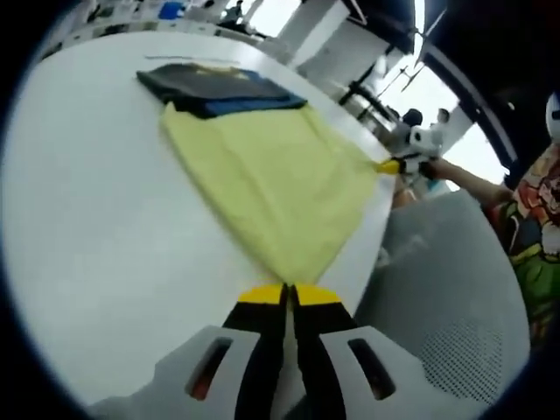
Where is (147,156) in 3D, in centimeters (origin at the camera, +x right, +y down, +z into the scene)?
(-12.4, -4.4, 12.6)

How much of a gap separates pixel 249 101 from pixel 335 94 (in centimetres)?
217.6

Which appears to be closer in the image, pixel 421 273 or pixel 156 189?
pixel 156 189

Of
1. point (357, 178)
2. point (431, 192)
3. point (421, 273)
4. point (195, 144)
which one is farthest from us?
point (431, 192)

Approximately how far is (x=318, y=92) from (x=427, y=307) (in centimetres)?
80.4

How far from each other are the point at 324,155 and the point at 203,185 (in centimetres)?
20.8

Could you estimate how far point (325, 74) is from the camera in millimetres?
3671

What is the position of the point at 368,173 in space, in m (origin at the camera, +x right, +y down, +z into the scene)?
(0.173, -0.067, 0.364)

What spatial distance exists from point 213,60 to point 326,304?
0.55 metres

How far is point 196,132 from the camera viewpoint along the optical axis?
0.564 feet

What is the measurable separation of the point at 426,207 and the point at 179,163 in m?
0.38

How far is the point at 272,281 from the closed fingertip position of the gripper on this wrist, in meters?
0.01

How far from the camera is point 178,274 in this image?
3.79 inches

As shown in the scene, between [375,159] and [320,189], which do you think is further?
[375,159]

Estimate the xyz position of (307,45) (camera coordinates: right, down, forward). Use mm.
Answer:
(448, -3520, 2958)

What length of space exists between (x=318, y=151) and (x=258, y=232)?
19.3cm

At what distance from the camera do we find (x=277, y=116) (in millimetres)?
297

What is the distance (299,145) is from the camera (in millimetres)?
269

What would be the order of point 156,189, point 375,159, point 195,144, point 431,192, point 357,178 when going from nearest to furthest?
1. point 156,189
2. point 195,144
3. point 357,178
4. point 375,159
5. point 431,192

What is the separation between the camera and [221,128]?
199mm

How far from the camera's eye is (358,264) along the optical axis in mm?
188

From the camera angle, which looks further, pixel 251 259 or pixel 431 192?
pixel 431 192

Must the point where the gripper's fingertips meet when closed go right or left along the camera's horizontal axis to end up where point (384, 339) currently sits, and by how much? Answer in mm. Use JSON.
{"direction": "right", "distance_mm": 39}

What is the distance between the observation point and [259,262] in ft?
0.44

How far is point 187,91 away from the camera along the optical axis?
0.642ft

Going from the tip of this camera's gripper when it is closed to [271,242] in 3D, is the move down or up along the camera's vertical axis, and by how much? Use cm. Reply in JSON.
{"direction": "up", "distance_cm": 2.0}

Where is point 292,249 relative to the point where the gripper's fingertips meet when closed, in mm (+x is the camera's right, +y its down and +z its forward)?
(7, -13, 29)
